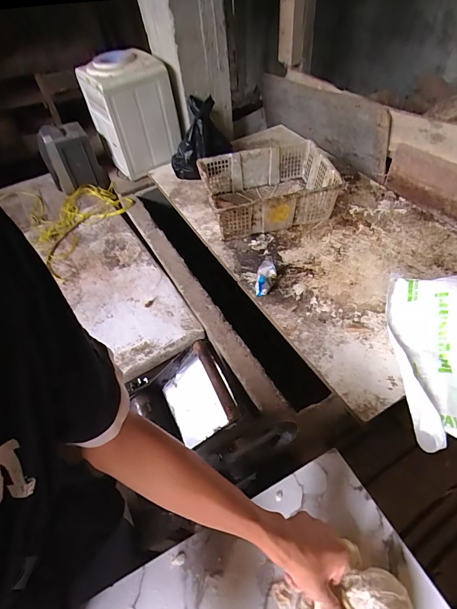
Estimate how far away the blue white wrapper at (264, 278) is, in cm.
109.0
